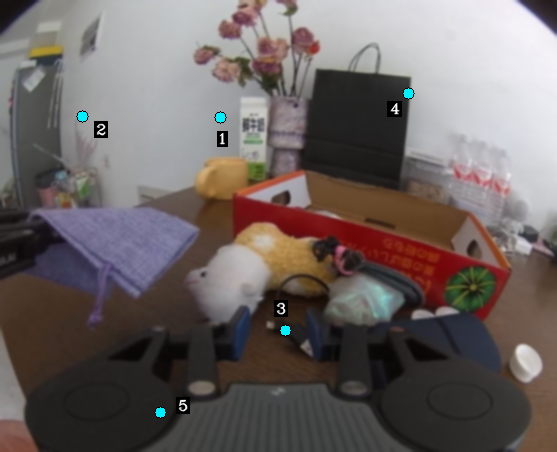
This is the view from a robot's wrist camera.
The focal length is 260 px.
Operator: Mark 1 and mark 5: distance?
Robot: 978 mm
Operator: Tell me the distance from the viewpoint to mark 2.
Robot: 1335 mm
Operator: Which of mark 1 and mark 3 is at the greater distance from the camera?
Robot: Mark 1
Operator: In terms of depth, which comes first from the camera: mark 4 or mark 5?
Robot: Mark 5
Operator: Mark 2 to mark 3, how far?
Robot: 2172 mm
